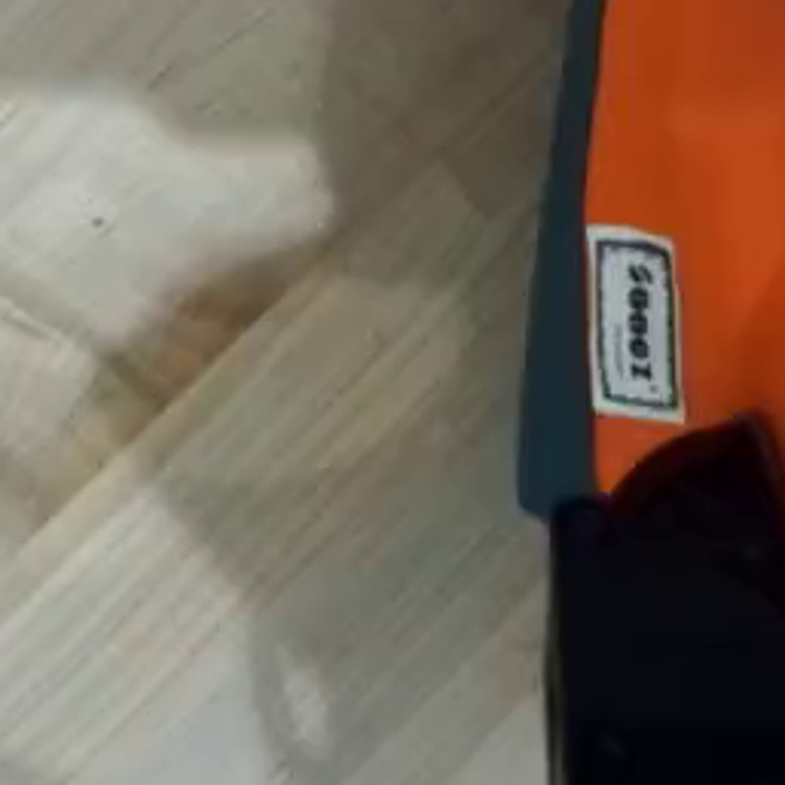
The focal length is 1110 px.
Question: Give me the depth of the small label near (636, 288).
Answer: 20.9 cm

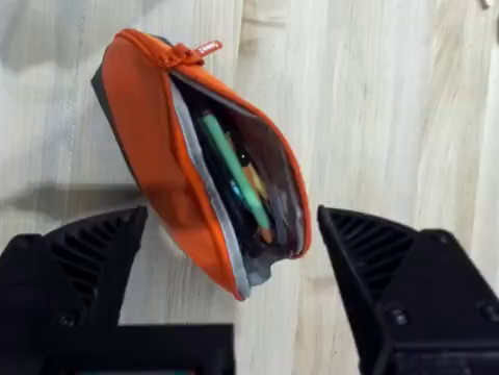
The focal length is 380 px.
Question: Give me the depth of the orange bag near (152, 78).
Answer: 25.8 cm

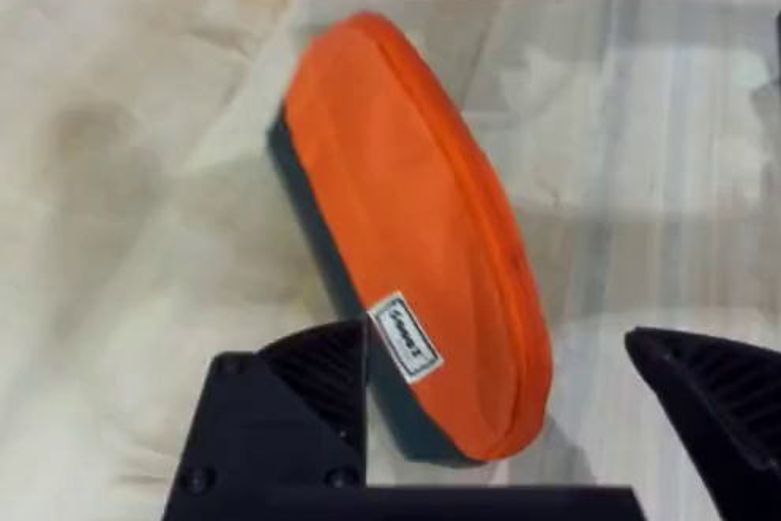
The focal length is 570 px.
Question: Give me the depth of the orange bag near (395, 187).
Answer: 24.3 cm

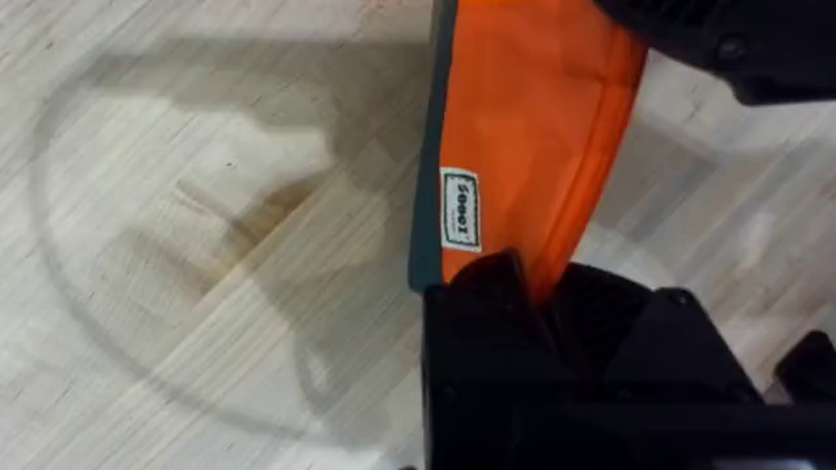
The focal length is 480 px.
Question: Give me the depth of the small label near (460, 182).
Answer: 20.1 cm

